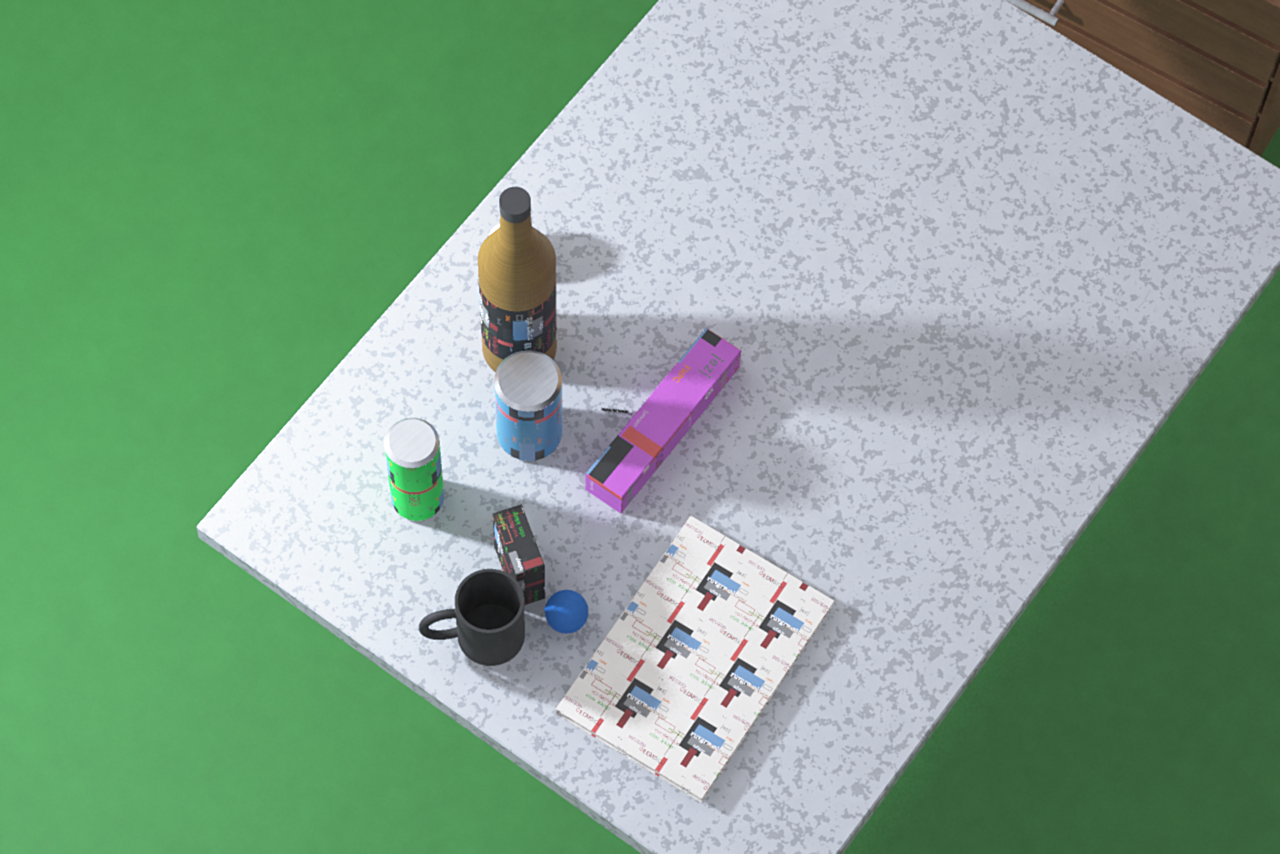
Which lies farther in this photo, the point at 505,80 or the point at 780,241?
the point at 505,80

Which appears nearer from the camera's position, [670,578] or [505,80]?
[670,578]

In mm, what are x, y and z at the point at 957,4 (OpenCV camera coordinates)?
(340, -453, 3547)

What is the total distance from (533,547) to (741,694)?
0.806ft

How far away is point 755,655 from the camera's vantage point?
3204mm

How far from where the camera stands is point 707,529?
326.1 centimetres

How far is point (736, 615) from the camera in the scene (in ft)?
10.569

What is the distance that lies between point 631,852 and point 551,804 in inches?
4.26

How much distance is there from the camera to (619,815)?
10.317ft

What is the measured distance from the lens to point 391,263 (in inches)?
161.53

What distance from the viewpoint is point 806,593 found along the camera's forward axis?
3233 millimetres

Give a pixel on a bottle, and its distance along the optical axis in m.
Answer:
(517,284), 3.167 m

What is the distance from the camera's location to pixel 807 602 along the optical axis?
322.9 centimetres

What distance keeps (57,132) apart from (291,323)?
40.8cm

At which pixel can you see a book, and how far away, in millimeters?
(695,658), 3201 millimeters

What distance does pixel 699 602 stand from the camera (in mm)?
3227

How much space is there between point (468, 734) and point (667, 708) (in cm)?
70.1

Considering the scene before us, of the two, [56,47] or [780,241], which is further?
[56,47]

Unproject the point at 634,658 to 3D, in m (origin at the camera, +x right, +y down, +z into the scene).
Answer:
(-0.005, 0.224, 3.200)
